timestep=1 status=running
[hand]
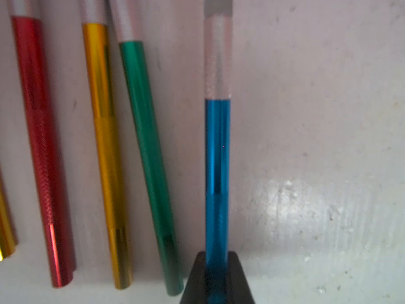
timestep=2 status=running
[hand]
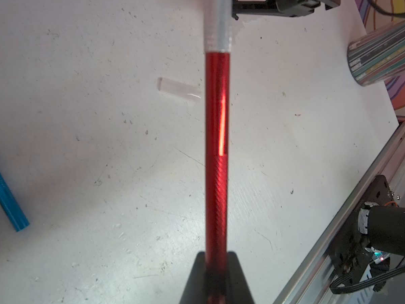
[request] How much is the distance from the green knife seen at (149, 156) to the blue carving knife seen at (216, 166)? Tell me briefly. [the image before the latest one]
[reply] Looks like 2.6 cm.
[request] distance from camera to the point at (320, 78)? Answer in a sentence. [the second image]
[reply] That's 34.1 cm.
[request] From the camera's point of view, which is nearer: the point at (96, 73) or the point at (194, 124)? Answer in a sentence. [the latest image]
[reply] The point at (96, 73) is in front.
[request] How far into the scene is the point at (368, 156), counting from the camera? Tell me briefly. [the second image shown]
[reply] Depth: 38.6 cm.
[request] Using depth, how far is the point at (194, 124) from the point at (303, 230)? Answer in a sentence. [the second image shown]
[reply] I'd say 19.3 cm.
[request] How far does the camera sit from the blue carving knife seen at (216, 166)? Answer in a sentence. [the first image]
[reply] It's about 7.2 cm away.
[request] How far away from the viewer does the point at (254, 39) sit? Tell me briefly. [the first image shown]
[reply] Somewhere near 7.6 cm.
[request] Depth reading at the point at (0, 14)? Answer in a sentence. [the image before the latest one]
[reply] The point at (0, 14) sits about 7.4 cm away.
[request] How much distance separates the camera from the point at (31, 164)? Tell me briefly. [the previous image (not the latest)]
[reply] Looks like 8.8 cm.
